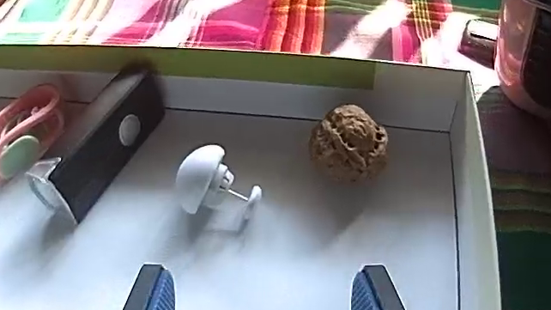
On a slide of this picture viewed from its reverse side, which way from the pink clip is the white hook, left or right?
Left

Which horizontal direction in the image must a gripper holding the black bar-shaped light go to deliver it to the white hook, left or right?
Right

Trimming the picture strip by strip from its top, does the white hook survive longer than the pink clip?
Yes

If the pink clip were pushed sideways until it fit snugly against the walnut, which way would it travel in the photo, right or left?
Right

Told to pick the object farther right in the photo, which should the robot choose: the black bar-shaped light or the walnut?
The walnut

